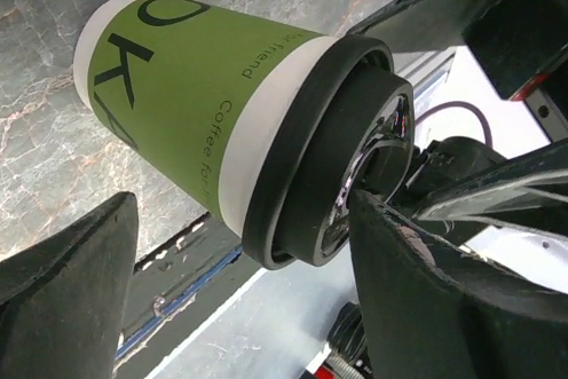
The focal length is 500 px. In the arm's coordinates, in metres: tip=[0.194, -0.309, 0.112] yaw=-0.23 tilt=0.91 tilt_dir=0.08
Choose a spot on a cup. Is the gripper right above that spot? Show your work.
Cup: at (194, 104)
Where the gripper would land: (234, 196)
Error right in the image ~ 0.011 m (measured in the arm's xy plane; from this camera angle, the point appears left of the landing spot)
Error up in the image ~ 0.018 m
Image right, in the arm's axes = (cos(yaw), sin(yaw)) = (cos(-0.23), sin(-0.23)) = (0.974, -0.228)
Image up, in the arm's axes = (-sin(yaw), cos(yaw)) = (0.228, 0.974)
Move = error right * image right + error up * image up = 0.011 * (0.974, -0.228) + 0.018 * (0.228, 0.974) = (0.015, 0.015) m
New position = tip + move = (0.194, -0.309) + (0.015, 0.015) = (0.209, -0.294) m
Length of the move = sqrt(0.015**2 + 0.015**2) = 0.021 m
Lined up (within 0.02 m)? 0.021 >= 0.02, so no
